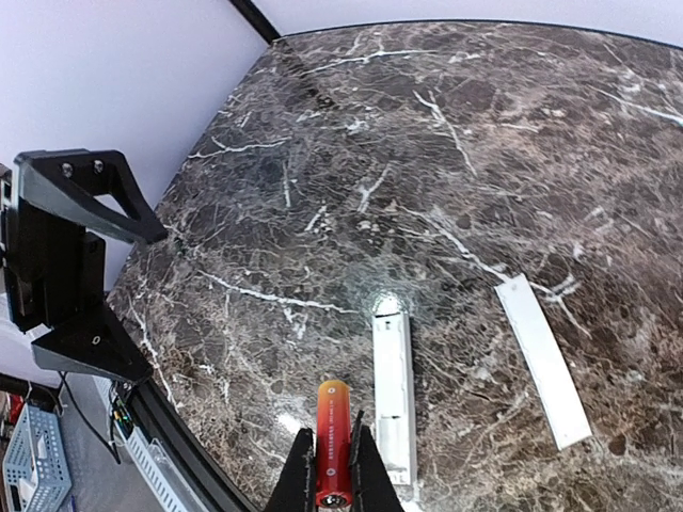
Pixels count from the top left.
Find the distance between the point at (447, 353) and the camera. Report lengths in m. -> About 0.300 meters
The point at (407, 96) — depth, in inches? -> About 17.7 inches
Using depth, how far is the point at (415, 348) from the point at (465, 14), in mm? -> About 509 millimeters
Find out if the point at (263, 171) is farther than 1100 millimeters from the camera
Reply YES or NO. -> NO
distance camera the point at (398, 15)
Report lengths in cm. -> About 54.3 centimeters
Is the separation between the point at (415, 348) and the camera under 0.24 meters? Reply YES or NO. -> NO
